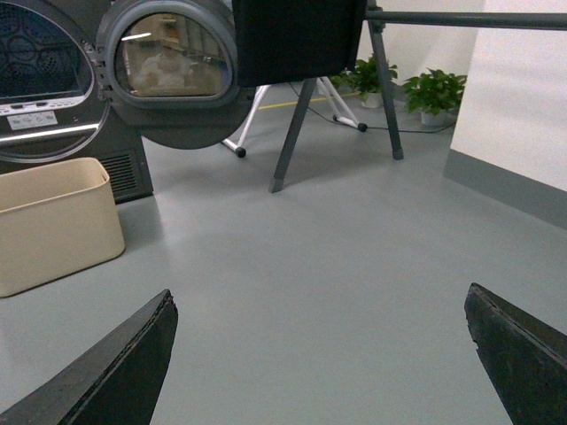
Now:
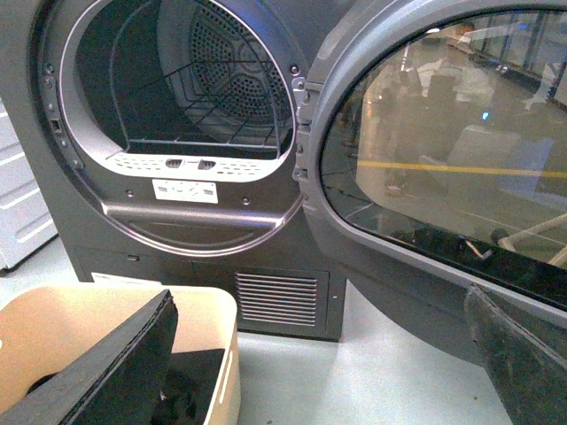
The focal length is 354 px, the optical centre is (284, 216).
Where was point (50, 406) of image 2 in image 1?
on the gripper
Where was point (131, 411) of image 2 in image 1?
on the gripper
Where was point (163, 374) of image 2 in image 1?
on the gripper
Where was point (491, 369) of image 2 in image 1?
on the gripper
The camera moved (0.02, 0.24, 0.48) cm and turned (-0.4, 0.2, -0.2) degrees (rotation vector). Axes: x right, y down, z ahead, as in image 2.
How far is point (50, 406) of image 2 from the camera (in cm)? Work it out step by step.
In image 1: it moves with the camera, so can't triangulate
Depth ≈ 6.0 cm
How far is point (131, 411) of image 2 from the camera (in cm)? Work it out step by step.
In image 1: it moves with the camera, so can't triangulate
Depth ≈ 7.7 cm
